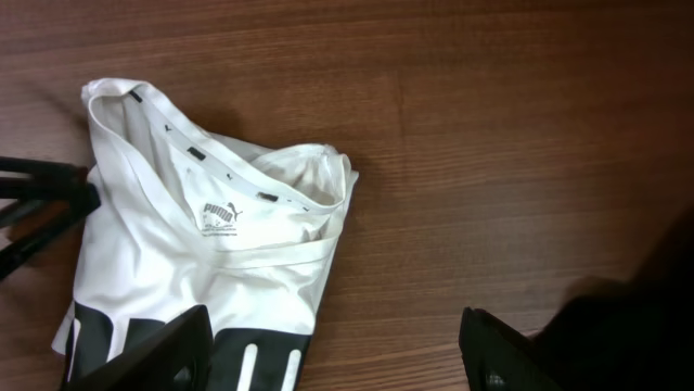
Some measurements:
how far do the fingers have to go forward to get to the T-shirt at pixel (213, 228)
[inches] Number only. 5.3
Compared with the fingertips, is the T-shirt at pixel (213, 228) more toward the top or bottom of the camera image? top
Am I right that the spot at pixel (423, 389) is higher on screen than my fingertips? no
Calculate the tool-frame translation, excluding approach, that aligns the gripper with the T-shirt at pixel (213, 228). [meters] 0.089 to the left, then 0.049 down
